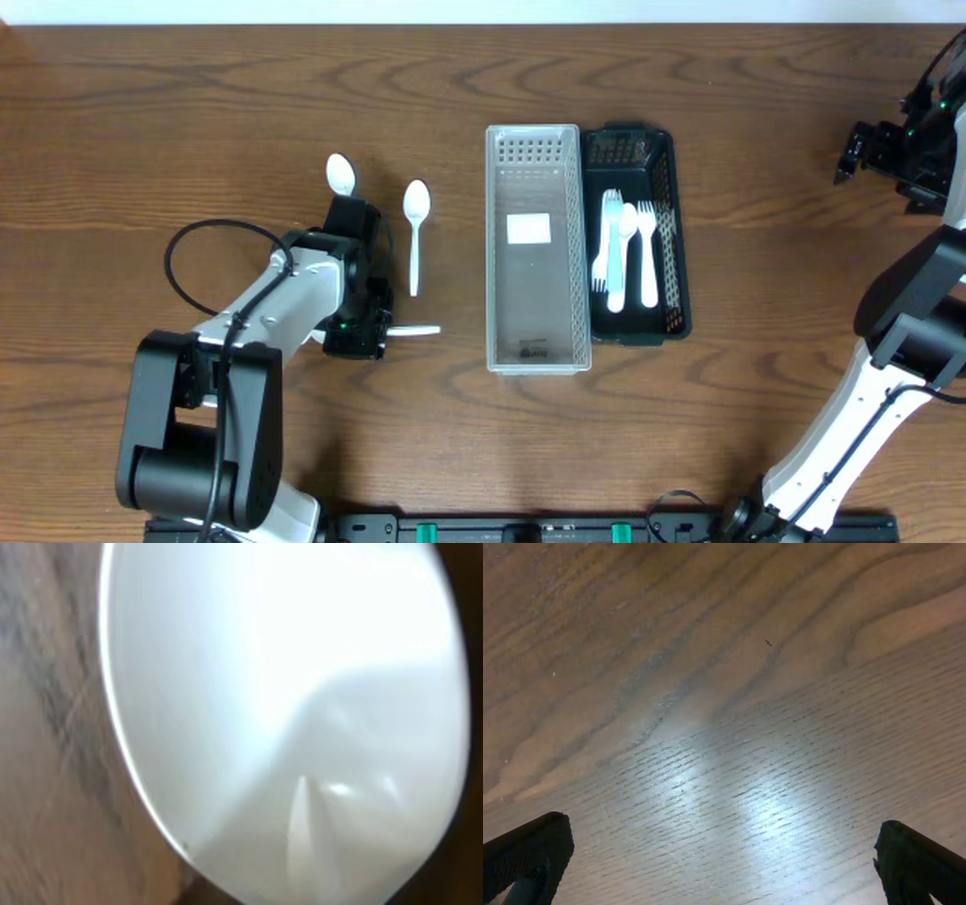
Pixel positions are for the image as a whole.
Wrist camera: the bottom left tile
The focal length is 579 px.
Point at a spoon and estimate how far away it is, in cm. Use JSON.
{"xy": [288, 696], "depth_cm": 6.8}
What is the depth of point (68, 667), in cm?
7.1
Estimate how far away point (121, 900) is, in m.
0.090
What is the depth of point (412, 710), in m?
0.067
